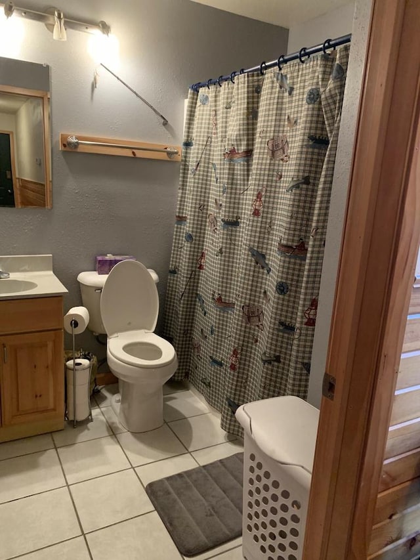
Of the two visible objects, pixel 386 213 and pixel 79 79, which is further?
pixel 79 79

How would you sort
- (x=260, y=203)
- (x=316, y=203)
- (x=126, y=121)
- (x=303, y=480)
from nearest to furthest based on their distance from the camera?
1. (x=303, y=480)
2. (x=316, y=203)
3. (x=260, y=203)
4. (x=126, y=121)

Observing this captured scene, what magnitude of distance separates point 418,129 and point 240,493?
181 centimetres

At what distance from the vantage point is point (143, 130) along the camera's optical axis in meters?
2.71

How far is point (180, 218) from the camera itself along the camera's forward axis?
287 cm

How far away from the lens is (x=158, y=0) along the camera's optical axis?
255 cm

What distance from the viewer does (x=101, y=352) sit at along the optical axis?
9.51 feet

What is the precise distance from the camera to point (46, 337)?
7.23 ft

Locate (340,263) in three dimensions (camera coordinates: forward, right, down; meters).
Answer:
(0.92, 0.29, -0.04)

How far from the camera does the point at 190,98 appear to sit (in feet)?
8.91

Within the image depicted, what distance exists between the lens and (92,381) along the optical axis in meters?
2.73

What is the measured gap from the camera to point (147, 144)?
2.72 meters

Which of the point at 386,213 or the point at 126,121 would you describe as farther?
the point at 126,121

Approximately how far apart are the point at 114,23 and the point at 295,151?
4.73 feet

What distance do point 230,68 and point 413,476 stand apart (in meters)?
2.66

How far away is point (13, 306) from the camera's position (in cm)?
208

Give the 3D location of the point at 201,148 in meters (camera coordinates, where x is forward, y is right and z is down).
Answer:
(2.70, -0.06, -0.85)

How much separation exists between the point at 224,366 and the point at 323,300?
116cm

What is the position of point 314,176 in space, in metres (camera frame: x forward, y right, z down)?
(1.89, 0.47, -0.47)

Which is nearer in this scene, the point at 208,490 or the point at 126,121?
the point at 208,490

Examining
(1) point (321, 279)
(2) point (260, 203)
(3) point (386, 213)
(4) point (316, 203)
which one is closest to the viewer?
(3) point (386, 213)

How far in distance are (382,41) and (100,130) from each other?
2.09m

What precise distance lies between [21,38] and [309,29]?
1.77m
